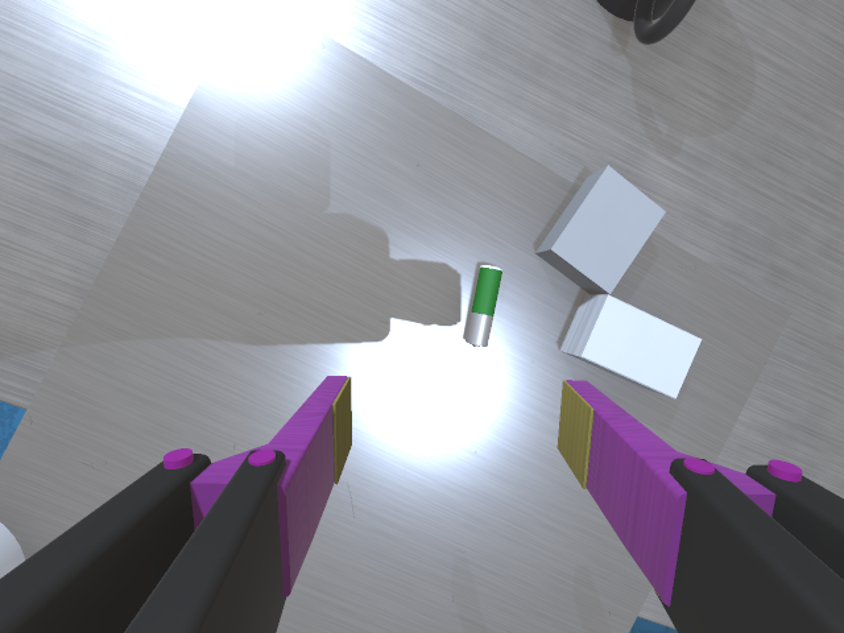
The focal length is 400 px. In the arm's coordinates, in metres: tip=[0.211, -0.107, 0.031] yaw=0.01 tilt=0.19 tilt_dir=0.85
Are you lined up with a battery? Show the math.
Battery: pixel (484, 306)
Where the gripper would land: (414, 353)
Offset right in the image: about 0.041 m
Offset up in the image: about 0.031 m
Image right, in the arm's axes = (cos(yaw), sin(yaw)) = (cos(0.01), sin(0.01)) = (1.000, 0.010)
Image up, in the arm's axes = (-sin(yaw), cos(yaw)) = (-0.010, 1.000)
Move = offset right * image right + offset up * image up = 0.041 * (1.000, 0.010) + 0.031 * (-0.010, 1.000) = (0.041, 0.031) m
Target = tip + move = (0.211, -0.107) + (0.041, 0.031) = (0.252, -0.076) m
Distance to move = sqrt(0.041^2 + 0.031^2) = 0.051 m
Lined up (within 0.02 m)? 0.051 >= 0.02, so no
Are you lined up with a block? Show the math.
Block: pixel (631, 344)
Where the gripper would land: (414, 353)
Offset right in the image: about 0.128 m
Offset up in the image: about 0.010 m
Image right, in the arm's axes = (cos(yaw), sin(yaw)) = (cos(0.01), sin(0.01)) = (1.000, 0.010)
Image up, in the arm's axes = (-sin(yaw), cos(yaw)) = (-0.010, 1.000)
Move = offset right * image right + offset up * image up = 0.128 * (1.000, 0.010) + 0.010 * (-0.010, 1.000) = (0.128, 0.011) m
Target = tip + move = (0.211, -0.107) + (0.128, 0.011) = (0.339, -0.096) m
Distance to move = sqrt(0.128^2 + 0.011^2) = 0.128 m
Lined up (within 0.02 m)? 0.128 >= 0.02, so no
